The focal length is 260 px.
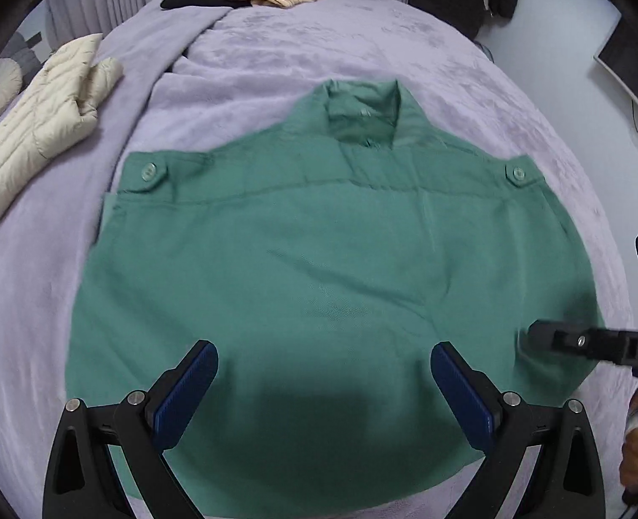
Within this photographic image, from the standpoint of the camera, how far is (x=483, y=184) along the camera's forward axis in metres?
0.204

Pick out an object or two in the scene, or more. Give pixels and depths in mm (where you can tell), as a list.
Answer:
- lilac blanket (278, 43)
- dark jacket (459, 5)
- green shirt (320, 250): 165 mm
- cream quilted jacket (38, 127)

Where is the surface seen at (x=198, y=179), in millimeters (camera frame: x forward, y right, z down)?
(187, -98, -65)

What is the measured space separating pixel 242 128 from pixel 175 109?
112mm

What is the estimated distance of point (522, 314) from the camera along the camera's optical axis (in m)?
0.155

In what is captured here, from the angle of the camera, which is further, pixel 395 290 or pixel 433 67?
pixel 433 67

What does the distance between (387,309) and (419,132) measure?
193 mm

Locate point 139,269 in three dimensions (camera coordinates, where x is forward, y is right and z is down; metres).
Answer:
(0.152, -0.128, 0.006)

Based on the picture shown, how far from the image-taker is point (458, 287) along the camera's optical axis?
0.164 m

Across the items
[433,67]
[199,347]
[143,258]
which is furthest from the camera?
[433,67]

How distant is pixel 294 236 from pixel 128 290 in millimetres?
125

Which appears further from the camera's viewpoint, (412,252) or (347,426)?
(412,252)

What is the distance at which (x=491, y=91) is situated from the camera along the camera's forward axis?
33.4 cm

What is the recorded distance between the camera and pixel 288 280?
15.7cm

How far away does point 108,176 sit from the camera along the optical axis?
195 mm

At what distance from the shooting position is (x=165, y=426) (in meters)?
0.057

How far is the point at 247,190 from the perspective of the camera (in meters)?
0.181

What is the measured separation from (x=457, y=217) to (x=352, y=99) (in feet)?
0.541
